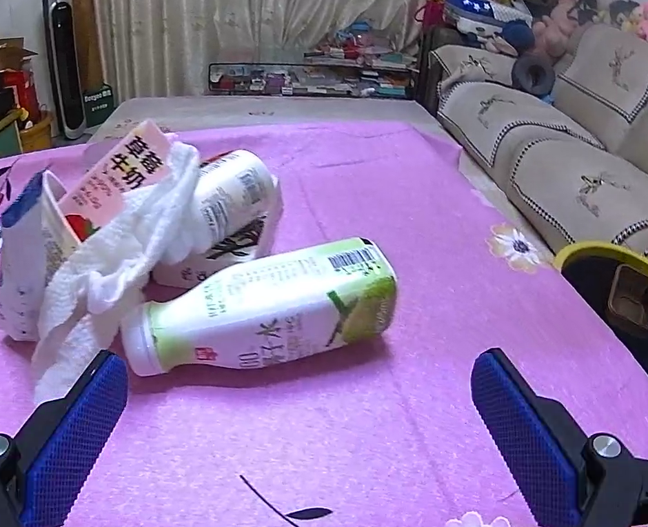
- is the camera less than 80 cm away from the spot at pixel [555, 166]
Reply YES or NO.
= NO
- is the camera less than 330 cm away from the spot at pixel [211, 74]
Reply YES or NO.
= YES
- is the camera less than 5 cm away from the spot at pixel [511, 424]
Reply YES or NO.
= NO
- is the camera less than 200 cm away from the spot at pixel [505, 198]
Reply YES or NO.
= YES
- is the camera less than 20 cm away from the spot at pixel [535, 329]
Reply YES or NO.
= NO
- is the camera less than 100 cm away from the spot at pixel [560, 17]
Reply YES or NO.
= NO
